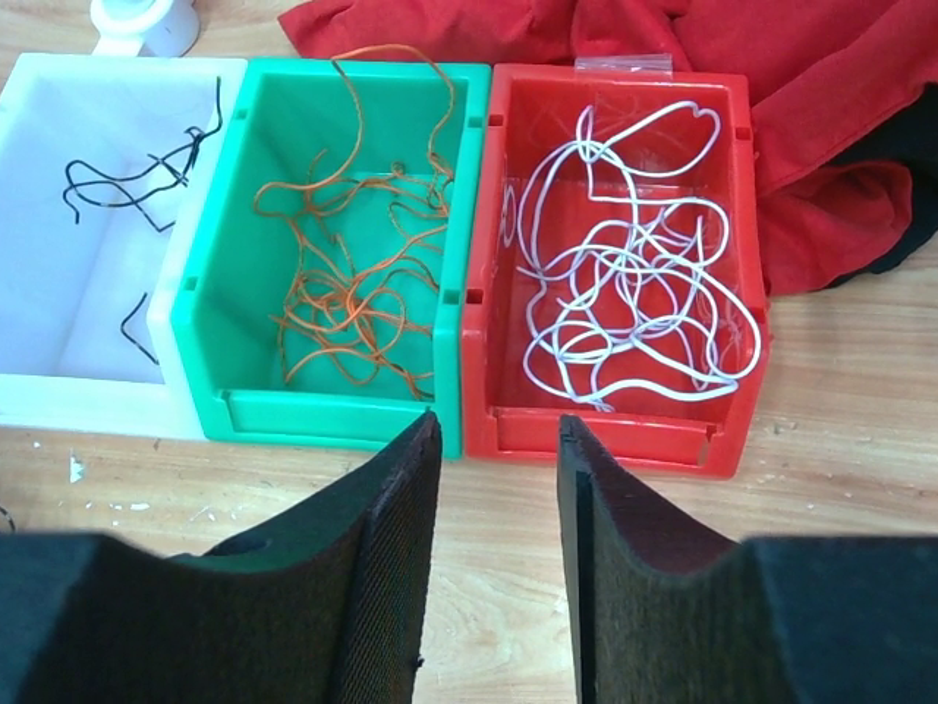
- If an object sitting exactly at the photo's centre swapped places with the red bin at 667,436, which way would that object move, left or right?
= right
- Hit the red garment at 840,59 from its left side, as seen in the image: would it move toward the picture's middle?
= no
